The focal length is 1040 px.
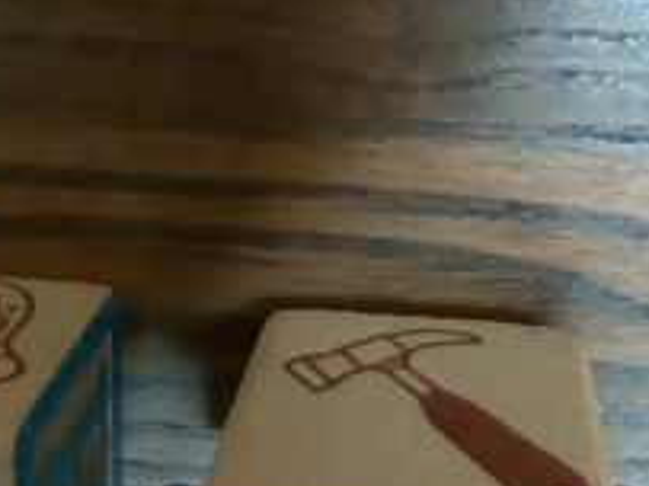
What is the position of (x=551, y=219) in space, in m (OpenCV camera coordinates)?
(0.022, -0.002, 0.100)

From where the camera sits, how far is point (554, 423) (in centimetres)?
8.5

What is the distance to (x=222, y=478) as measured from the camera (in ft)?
0.252

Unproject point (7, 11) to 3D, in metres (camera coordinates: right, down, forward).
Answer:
(-0.029, -0.022, 0.097)

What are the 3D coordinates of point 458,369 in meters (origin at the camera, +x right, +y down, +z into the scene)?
(0.012, 0.011, 0.093)

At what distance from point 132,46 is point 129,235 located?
19 millimetres

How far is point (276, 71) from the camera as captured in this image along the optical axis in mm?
97

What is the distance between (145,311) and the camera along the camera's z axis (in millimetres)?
107

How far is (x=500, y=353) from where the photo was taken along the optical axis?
3.80 inches

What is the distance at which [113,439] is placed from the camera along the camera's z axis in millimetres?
106

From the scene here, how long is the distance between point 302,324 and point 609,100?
0.036 m

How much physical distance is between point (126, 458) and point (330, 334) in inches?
1.18

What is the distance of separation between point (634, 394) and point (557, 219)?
2.1 cm

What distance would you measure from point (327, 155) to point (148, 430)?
0.118 feet

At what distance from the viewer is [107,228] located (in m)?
0.104

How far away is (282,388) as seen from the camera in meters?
0.088

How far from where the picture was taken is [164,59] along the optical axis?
0.320 feet
